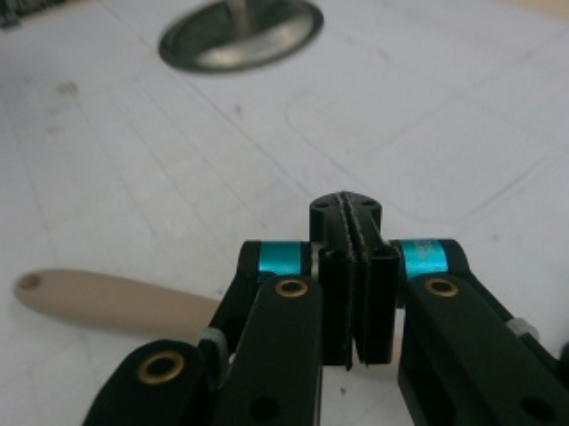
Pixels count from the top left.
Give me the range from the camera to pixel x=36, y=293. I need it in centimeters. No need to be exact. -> 17
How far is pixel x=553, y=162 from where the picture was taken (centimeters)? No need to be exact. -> 19
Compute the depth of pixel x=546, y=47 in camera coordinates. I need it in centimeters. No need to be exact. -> 26
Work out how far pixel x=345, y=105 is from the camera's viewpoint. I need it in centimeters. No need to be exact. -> 25
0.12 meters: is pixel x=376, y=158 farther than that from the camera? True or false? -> true
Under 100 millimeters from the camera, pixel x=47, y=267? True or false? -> false
